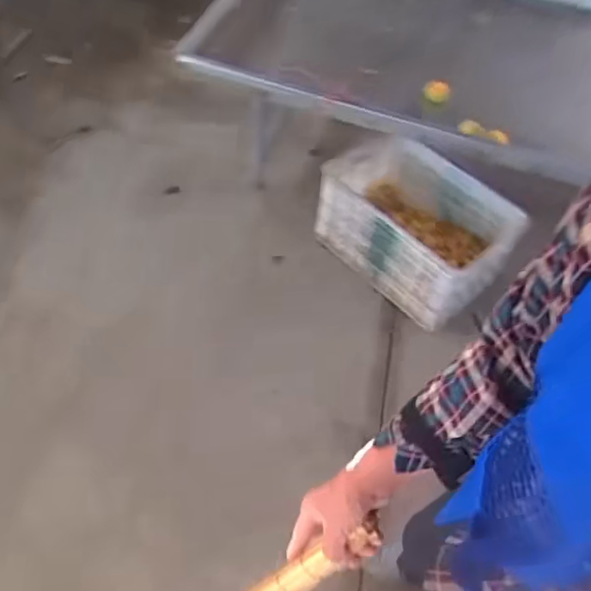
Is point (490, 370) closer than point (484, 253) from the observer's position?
Yes

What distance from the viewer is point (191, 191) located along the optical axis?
6.690 feet

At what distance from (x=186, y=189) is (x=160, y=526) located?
3.630 ft

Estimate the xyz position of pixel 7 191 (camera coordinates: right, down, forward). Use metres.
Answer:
(-1.006, -0.361, 2.010)

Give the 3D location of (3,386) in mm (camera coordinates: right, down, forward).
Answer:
(-750, 233, 1482)

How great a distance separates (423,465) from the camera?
55.3 cm

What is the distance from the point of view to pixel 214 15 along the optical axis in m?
2.000

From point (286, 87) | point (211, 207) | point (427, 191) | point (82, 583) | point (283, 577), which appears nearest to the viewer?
point (283, 577)

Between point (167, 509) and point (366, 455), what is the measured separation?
3.835 ft

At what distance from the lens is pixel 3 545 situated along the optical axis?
1407 millimetres

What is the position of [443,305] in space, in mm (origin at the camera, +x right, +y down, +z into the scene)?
(414, 28, 1609)

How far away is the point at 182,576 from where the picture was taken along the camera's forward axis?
1.551 meters

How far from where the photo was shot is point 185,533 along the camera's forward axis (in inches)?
62.11

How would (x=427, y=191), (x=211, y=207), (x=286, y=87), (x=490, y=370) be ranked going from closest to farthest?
(x=490, y=370), (x=286, y=87), (x=427, y=191), (x=211, y=207)

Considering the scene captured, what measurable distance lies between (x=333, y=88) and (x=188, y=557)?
4.545 ft

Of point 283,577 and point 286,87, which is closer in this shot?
point 283,577

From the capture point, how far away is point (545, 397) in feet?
1.086

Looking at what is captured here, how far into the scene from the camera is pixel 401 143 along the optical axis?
1786mm

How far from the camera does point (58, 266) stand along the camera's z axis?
1739 millimetres

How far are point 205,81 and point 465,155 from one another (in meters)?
1.229

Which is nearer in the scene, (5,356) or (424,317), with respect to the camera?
(5,356)

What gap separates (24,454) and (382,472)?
3.978 ft

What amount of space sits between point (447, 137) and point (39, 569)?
1554 millimetres
